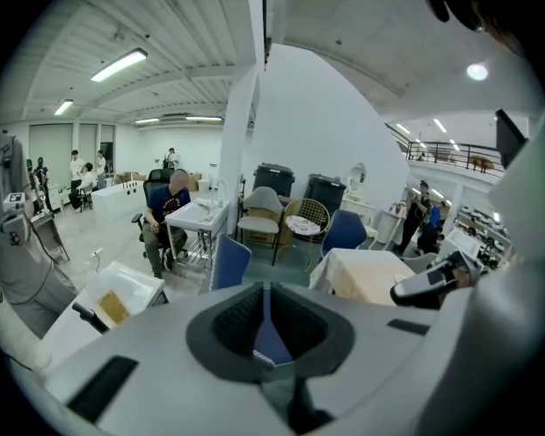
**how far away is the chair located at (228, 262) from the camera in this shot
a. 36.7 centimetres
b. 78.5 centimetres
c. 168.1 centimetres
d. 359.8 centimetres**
a. 36.7 centimetres

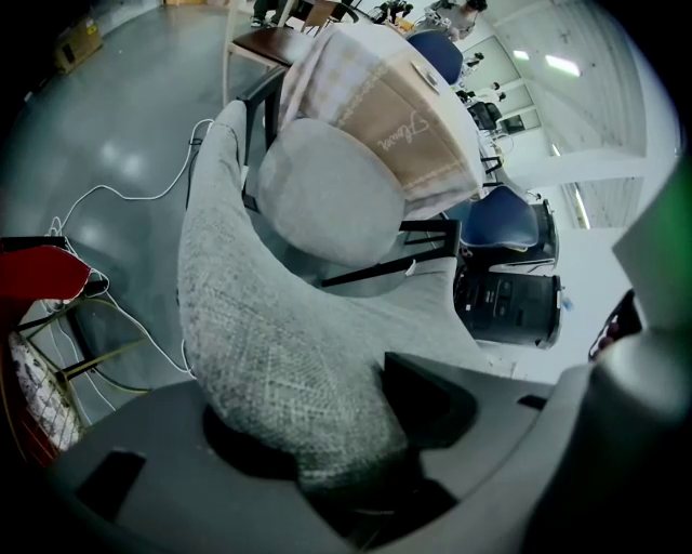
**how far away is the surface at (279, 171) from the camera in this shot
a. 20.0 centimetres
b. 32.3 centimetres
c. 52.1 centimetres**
b. 32.3 centimetres

